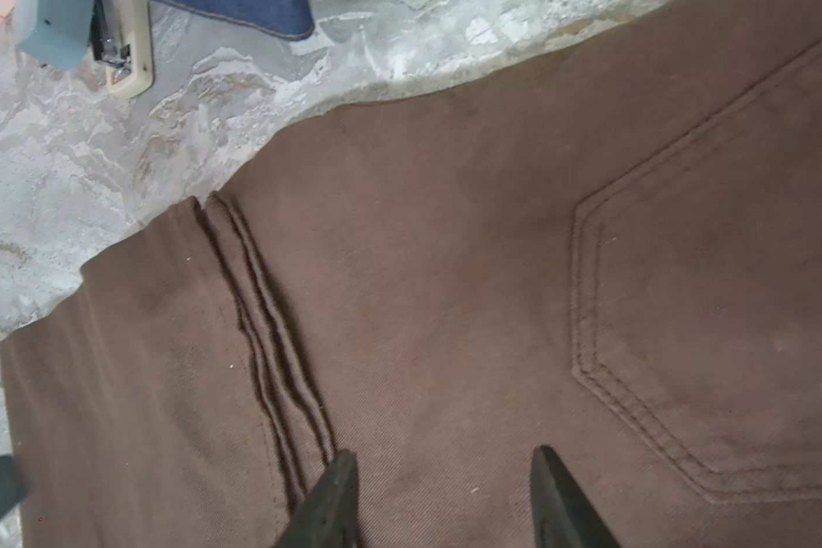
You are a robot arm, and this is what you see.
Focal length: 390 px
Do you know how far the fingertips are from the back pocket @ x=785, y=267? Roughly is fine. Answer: 12 cm
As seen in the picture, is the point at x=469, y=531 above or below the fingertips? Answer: below
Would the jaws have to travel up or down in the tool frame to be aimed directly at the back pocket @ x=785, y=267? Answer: up
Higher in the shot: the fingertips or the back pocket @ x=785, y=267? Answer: the back pocket @ x=785, y=267
